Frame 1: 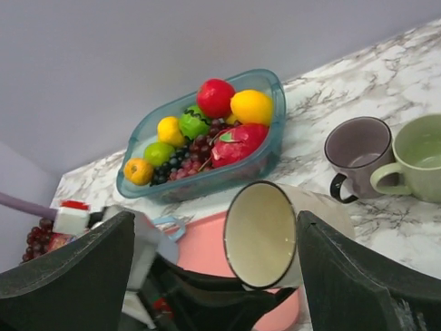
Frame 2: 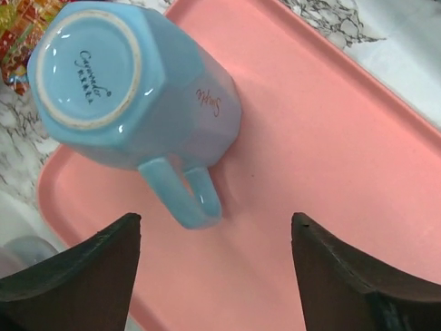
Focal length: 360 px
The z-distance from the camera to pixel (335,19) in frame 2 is 228 millimetres.
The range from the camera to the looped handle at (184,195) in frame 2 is 172 millimetres.
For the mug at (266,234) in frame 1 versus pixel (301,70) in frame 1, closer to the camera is the mug at (266,234) in frame 1.
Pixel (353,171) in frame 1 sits 460 millimetres from the camera.
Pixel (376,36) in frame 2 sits 222 millimetres from the camera.
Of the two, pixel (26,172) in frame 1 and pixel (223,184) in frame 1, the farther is pixel (26,172) in frame 1.
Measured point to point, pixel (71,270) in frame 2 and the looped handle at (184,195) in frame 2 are 88 millimetres apart.
